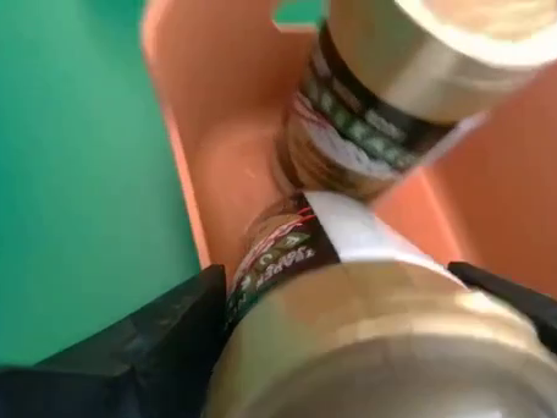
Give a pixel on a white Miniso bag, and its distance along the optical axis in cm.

Can't see any white Miniso bag

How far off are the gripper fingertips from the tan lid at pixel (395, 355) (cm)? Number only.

5.4

